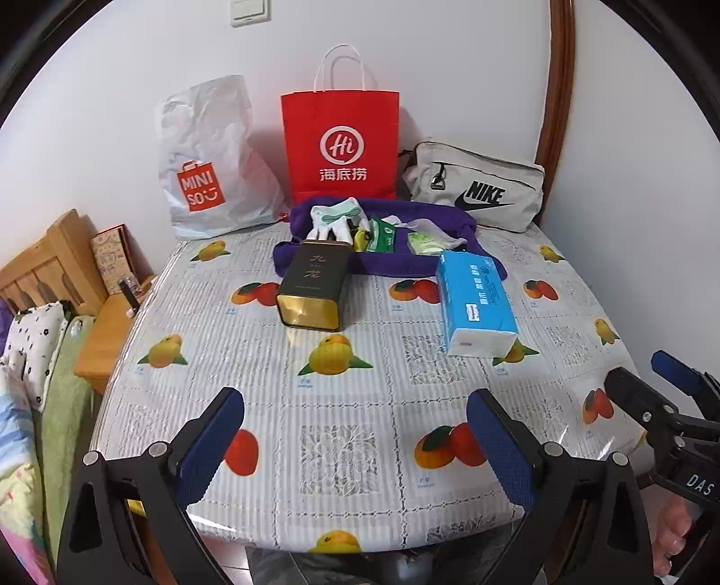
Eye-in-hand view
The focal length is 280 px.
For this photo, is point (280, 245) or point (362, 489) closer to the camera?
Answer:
point (362, 489)
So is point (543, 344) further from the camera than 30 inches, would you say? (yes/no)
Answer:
no
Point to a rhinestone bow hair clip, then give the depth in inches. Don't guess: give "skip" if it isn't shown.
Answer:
skip
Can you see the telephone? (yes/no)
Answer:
no
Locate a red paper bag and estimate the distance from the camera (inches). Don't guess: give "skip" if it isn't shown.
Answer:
(339, 144), 18.6 inches
